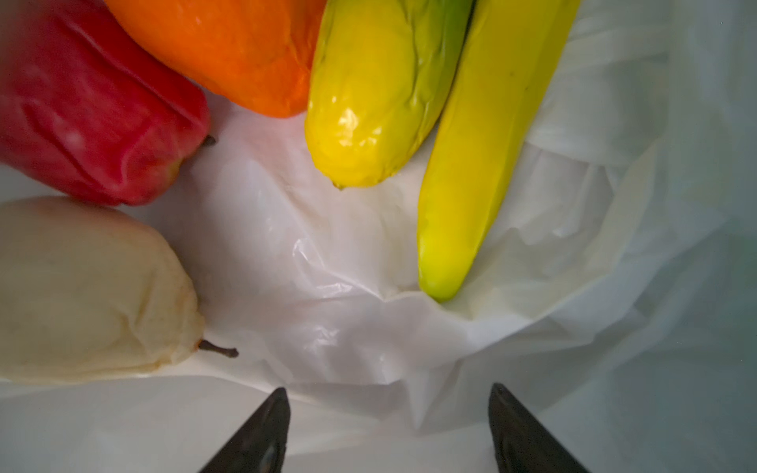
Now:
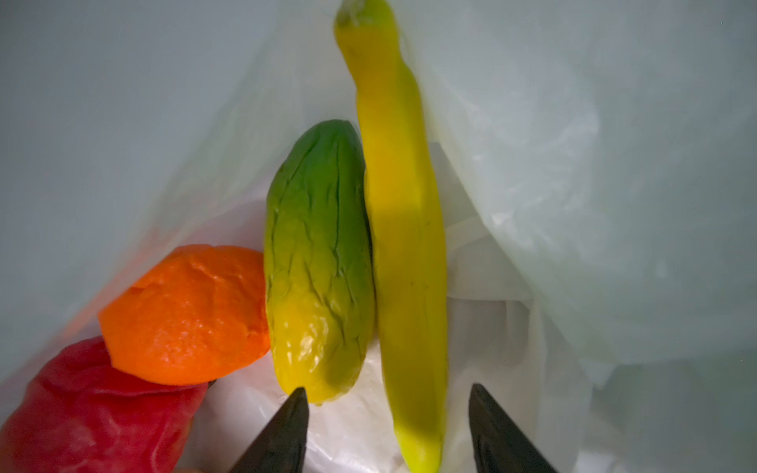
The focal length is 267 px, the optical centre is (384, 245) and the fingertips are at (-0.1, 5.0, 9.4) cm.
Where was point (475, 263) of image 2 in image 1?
[576, 105]
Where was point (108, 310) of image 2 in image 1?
out of view
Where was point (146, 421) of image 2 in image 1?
[124, 105]
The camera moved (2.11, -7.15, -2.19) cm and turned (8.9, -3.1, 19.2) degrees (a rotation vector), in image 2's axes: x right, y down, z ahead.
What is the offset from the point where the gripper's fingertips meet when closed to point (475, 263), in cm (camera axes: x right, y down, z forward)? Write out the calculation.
In image 1: (576, 105)
Lens distortion: small
With the camera's turn undone = (576, 105) rotated by (-8.9, 3.1, -19.2) degrees = (533, 97)
Parallax in y = 97 - 263 = -166 px
Pixels from centre = 97 - 245 = -148 px
Depth = (focal length · move down - pixels from centre · move ahead) / parallax = (267 · (-7.15) - (-148) · (-2.19)) / (-166) = (-1909.05 - 324.12) / (-166) = -2233.17 / (-166) = 13.5 cm
Right of the camera = (x - centre x) · depth / focal length = (475 - 384) · 13.5 / 267 = 4.6 cm
Down from the camera = (y - centre y) · depth / focal length = (263 - 245) · 13.5 / 267 = 0.9 cm
Offset = (right, down, depth) - fingertips = (4.6, 0.9, 13.5) - (-0.1, 5.0, 9.4) = (4.7, -4.1, 4.1) cm
Is that point where the fingertips would close? no
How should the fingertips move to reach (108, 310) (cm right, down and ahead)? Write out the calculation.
In image 1: out of view, so can't triangulate
Depth ≈ 10.9 cm
Right of the camera ≈ -11.4 cm
Down from the camera ≈ 2.4 cm
Offset = (right, down, depth) - fingertips = (-11.4, 2.4, 10.9) - (-0.1, 5.0, 9.4) = (-11.3, -2.6, 1.5) cm
Is that point where the fingertips would close? no
